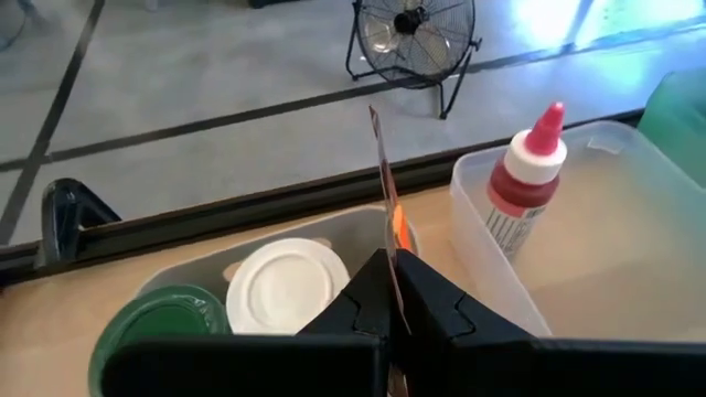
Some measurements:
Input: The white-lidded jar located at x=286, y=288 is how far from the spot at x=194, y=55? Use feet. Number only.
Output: 7.6
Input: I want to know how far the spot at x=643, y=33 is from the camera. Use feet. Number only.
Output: 6.4
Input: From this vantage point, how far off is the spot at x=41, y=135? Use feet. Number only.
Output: 5.5
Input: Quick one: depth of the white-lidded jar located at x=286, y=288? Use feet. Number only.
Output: 0.4
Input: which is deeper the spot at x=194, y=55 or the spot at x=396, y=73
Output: spot at x=194, y=55
